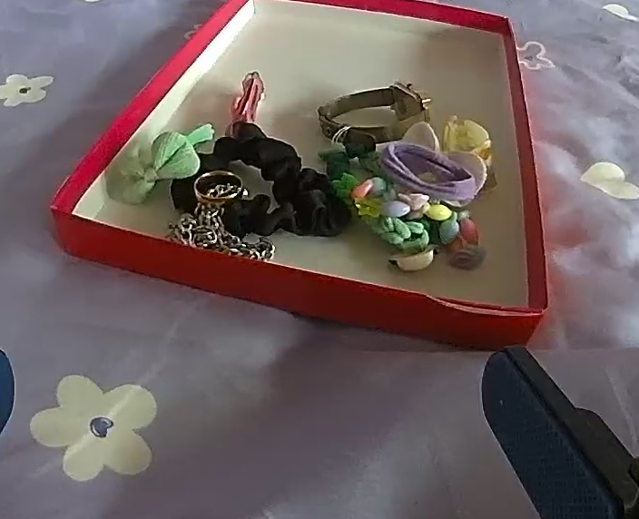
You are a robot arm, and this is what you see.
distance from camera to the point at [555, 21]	17 inches
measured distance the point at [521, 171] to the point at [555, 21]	9 inches
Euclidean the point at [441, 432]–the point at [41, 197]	9 inches
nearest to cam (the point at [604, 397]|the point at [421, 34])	the point at [604, 397]
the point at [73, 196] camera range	9 inches
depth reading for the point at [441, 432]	7 inches
